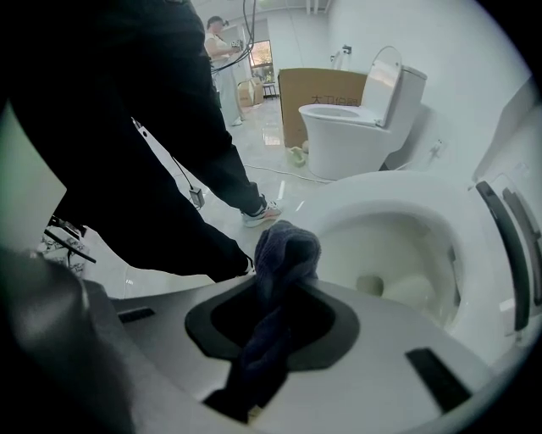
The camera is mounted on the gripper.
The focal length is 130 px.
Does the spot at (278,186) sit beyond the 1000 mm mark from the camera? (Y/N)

N

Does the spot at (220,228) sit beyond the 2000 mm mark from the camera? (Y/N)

N

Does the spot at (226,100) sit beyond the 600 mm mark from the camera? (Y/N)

Y

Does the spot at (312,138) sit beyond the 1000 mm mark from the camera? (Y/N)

N

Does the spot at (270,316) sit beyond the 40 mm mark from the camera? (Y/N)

Y

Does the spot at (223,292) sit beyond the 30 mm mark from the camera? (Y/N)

Y

